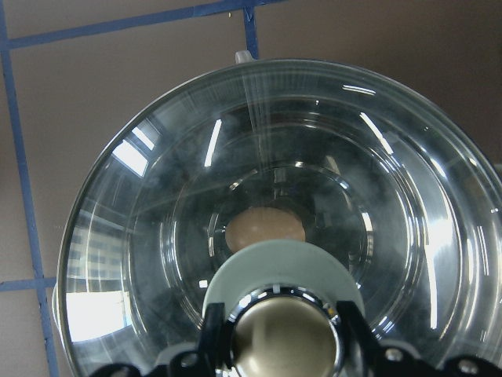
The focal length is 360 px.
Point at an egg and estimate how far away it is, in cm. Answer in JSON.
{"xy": [256, 224], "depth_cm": 29.0}
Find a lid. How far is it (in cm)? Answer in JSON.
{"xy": [326, 148], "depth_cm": 26.4}
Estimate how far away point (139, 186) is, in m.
0.223
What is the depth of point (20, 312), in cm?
36.8
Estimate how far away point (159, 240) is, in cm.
25.6
